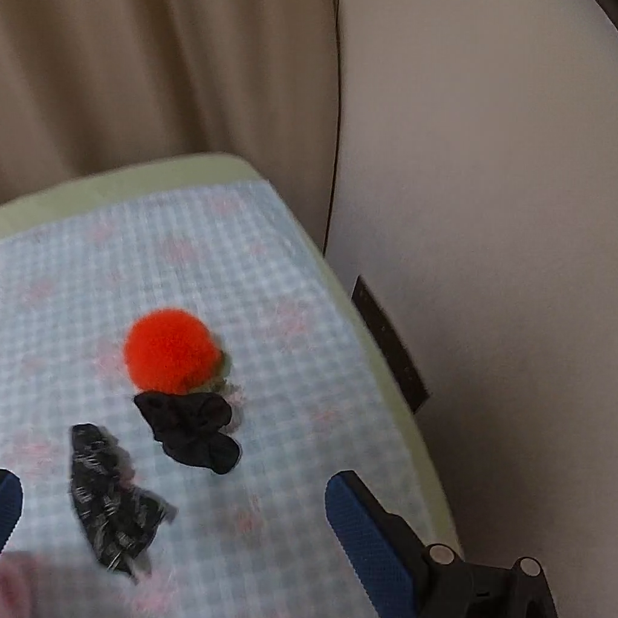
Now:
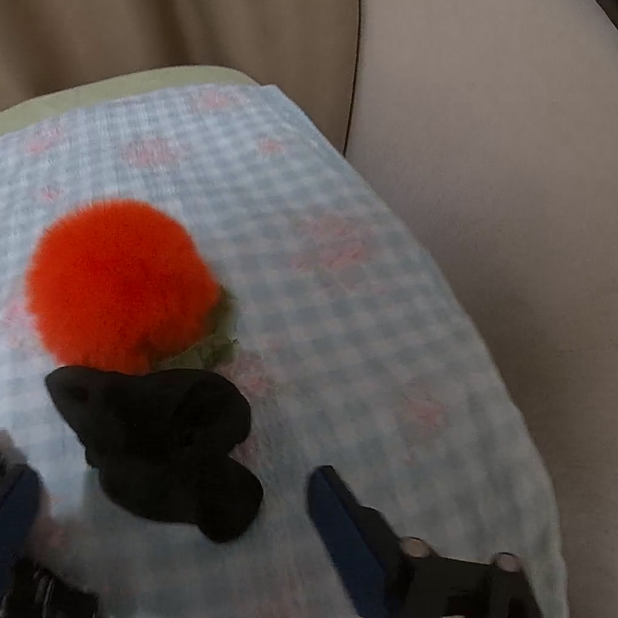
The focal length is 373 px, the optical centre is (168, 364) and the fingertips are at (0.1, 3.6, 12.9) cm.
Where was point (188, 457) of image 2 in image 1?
[204, 431]
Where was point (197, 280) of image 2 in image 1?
[210, 350]
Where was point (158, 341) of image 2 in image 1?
[191, 380]
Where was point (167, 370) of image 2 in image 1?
[195, 393]
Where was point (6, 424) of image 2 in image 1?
[104, 423]
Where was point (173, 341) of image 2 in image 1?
[197, 380]
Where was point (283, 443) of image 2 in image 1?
[250, 429]
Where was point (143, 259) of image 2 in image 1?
[186, 343]
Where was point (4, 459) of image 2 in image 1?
[108, 440]
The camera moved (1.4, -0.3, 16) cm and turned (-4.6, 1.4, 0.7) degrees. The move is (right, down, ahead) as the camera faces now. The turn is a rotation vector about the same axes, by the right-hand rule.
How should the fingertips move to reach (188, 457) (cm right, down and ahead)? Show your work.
In image 1: (204, 431)
Lens distortion: small
Without the rotation = (204, 431) rotated by (4.6, -1.4, -0.7) degrees = (195, 400)
Parallax in y = 400 - 457 = -57 px
Pixels from centre = 400 - 364 = 36 px
Depth = (focal length × move down - pixels from centre × move ahead) / parallax = (373 × (-0.3) - 36 × 16) / (-57) = (-111.9 - 576) / (-57) = -687.9 / (-57) = 12.1 cm
Right of the camera = (x - centre x) × depth / focal length = (188 - 168) × 12.1 / 373 = 0.6 cm
Down from the camera = (y - centre y) × depth / focal length = (457 - 364) × 12.1 / 373 = 3.0 cm
Offset = (right, down, depth) - fingertips = (0.6, 3.0, 12.1) - (0.1, 3.6, 12.9) = (0.5, -0.6, -0.8) cm
Would closing now pinch that exact spot? yes
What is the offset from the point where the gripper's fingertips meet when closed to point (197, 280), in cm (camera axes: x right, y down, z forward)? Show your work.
In image 1: (210, 350)
Lens distortion: too large to triangulate
Depth ≈ 14.2 cm
Right of the camera = (x - centre x) × depth / focal length = (197 - 168) × 14.2 / 373 = 1.1 cm
Down from the camera = (y - centre y) × depth / focal length = (280 - 364) × 14.2 / 373 = -3.2 cm
Offset = (right, down, depth) - fingertips = (1.1, -3.2, 14.2) - (0.1, 3.6, 12.9) = (1.0, -6.8, 1.3) cm
Would closing now pinch that exact spot? no
